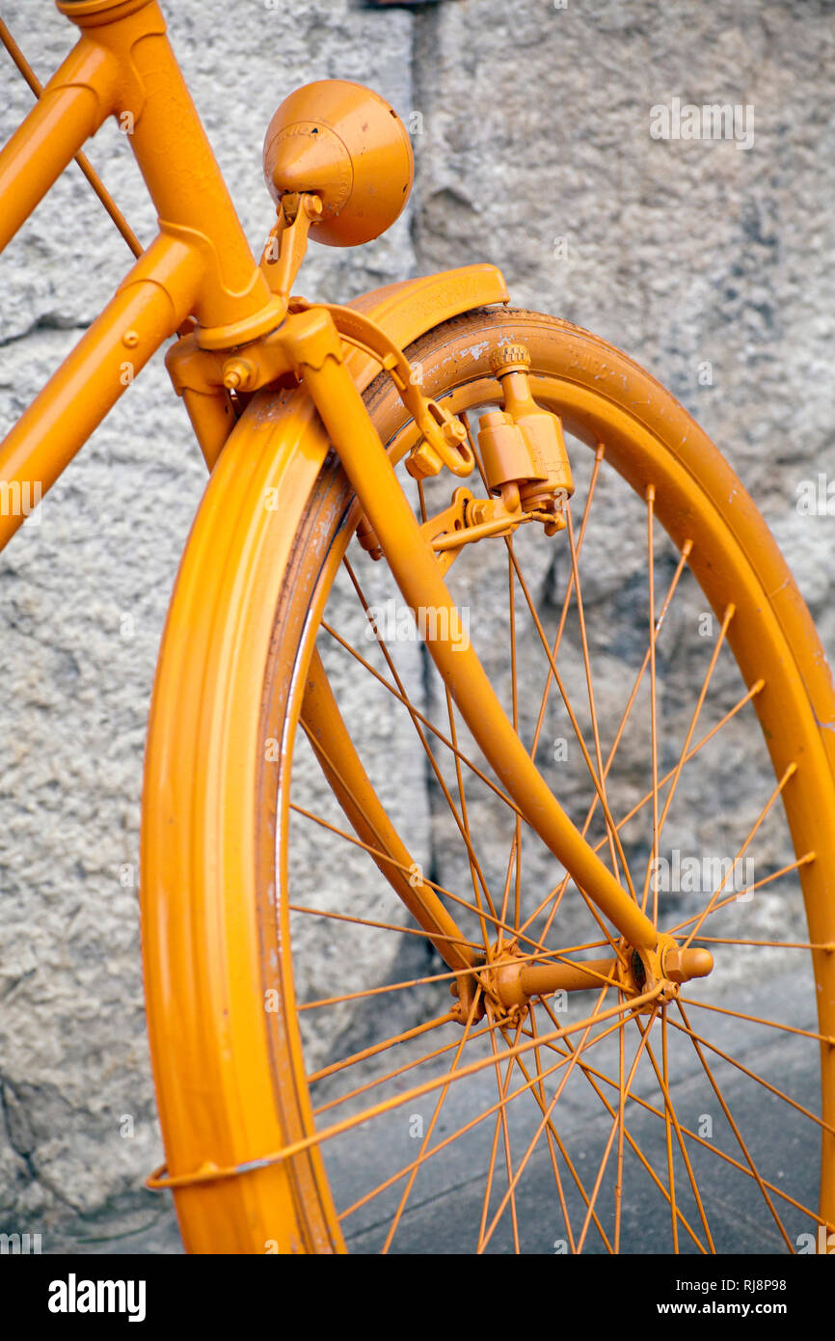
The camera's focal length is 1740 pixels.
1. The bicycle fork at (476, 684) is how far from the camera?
Roughly 87.2 cm.
